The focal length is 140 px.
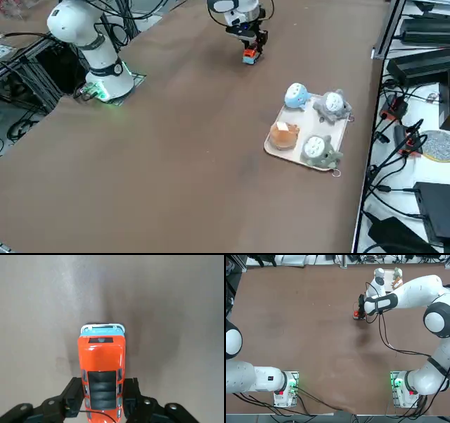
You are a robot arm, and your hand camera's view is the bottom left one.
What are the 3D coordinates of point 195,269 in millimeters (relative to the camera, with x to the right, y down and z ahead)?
(88, -76, 144)

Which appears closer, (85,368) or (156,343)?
(85,368)

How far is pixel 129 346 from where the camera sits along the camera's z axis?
17.4 cm

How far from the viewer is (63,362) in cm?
18.1

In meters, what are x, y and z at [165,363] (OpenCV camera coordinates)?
(0.073, 0.033, 0.186)

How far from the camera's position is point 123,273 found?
5.66 inches

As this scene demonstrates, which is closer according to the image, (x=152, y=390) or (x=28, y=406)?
(x=28, y=406)

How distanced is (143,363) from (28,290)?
16.4 cm

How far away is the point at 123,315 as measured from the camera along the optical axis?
0.525 ft

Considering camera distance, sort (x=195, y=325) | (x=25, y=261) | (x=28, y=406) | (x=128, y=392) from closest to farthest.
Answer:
1. (x=28, y=406)
2. (x=128, y=392)
3. (x=25, y=261)
4. (x=195, y=325)

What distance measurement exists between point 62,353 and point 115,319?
0.271ft

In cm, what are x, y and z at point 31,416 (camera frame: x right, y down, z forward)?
(-5.3, 5.0, 8.7)

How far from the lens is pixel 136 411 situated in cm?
8.9

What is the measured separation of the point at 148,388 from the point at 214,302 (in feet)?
0.461

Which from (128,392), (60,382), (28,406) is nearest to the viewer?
(28,406)

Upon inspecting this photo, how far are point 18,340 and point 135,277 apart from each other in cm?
16.0

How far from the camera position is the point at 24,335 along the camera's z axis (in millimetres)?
166

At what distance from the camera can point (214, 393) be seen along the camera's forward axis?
8.21 inches

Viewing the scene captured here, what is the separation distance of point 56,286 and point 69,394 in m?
0.112

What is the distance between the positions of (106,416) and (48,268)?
164 millimetres

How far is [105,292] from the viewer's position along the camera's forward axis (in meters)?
0.150

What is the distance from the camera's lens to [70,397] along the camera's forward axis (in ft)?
0.348

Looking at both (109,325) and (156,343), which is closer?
(109,325)
